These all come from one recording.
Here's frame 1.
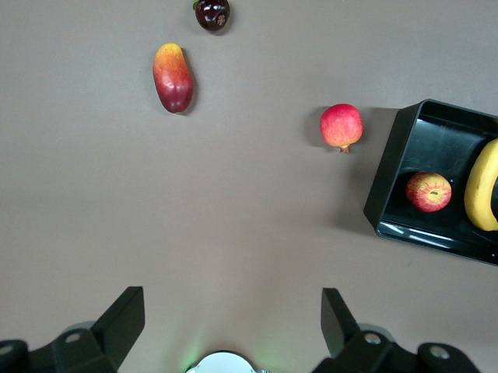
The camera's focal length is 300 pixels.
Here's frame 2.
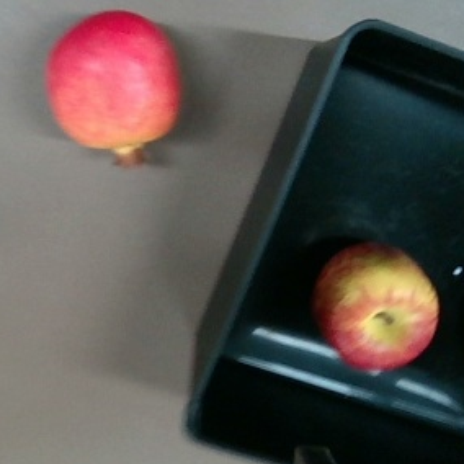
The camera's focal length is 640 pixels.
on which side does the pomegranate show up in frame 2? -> Left
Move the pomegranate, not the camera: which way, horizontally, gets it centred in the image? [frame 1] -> Left
